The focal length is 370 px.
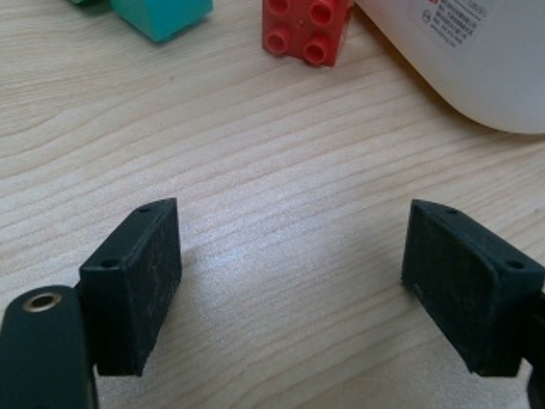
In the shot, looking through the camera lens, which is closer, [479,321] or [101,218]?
[479,321]

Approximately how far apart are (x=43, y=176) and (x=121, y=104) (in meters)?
0.038

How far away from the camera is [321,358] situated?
3.76 inches

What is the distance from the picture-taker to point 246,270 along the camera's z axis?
4.18 inches

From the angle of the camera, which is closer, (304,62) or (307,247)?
(307,247)

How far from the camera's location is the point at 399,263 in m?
0.111

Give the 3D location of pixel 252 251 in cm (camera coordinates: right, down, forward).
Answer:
(-0.6, 1.4, 10.9)

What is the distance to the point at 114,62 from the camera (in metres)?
0.148

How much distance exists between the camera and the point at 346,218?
0.382 feet

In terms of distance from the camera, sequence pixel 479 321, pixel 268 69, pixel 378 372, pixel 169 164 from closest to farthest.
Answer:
pixel 479 321, pixel 378 372, pixel 169 164, pixel 268 69

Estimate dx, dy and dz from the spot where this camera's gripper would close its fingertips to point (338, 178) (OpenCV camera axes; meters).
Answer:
(0.017, -0.016, 0.010)

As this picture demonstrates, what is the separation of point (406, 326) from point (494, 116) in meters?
0.073

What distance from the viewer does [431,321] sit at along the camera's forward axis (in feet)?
0.333

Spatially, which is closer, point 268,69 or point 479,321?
point 479,321

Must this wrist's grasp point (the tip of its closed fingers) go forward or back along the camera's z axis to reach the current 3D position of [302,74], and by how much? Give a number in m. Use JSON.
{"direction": "forward", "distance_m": 0.035}

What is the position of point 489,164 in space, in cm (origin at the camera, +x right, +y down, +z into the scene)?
(7.5, -1.4, 13.0)

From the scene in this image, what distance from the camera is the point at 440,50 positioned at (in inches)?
4.74

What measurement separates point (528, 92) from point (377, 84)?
5.3cm

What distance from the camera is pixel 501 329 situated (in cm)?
6.2

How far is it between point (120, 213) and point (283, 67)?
0.284 ft

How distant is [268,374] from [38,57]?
15.1cm

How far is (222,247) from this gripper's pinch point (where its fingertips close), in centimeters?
2.1

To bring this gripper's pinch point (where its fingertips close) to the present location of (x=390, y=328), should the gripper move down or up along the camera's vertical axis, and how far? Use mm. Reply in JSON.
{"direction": "down", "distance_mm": 25}

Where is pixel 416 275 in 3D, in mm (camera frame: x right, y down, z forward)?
(34, 17, 90)

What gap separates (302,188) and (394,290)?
4.2 centimetres

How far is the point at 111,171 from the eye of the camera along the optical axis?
4.77 inches

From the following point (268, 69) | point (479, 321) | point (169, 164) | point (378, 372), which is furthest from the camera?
point (268, 69)
